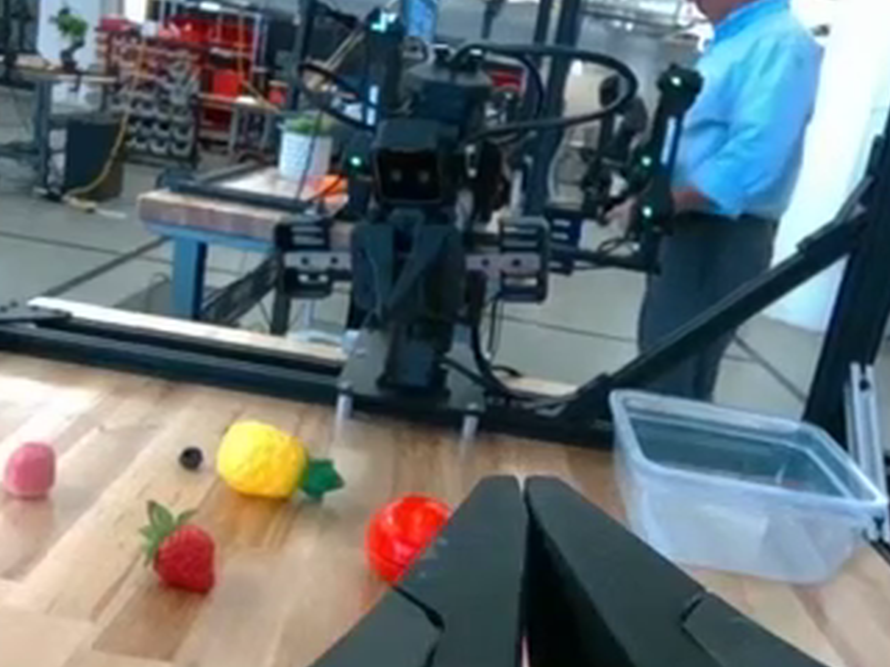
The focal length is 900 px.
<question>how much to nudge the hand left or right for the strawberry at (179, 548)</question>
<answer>Left 0.154 m.</answer>
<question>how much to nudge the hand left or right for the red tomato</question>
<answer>Left 0.038 m.</answer>
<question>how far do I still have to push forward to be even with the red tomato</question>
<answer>Around 0.343 m.</answer>
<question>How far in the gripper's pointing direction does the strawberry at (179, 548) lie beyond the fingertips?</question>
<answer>Around 0.310 m.</answer>
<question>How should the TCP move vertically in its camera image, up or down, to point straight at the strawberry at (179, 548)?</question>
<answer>Down.</answer>
